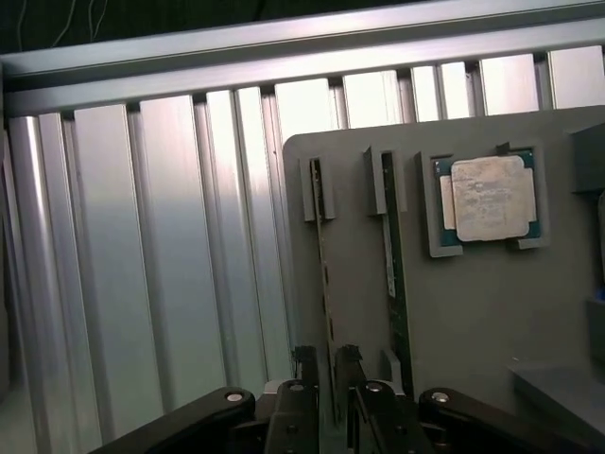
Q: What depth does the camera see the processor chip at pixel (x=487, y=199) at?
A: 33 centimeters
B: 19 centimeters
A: B
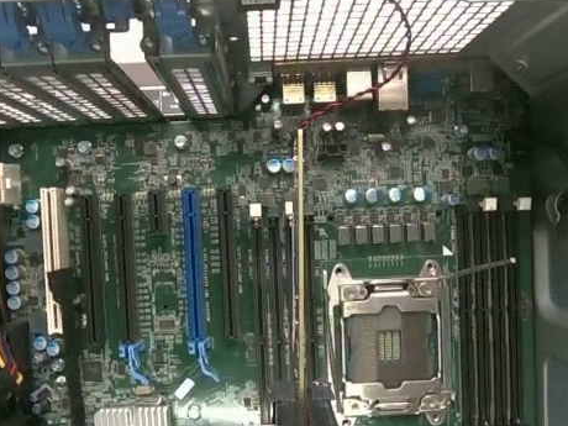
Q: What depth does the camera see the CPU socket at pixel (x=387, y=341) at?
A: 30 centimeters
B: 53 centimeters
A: A
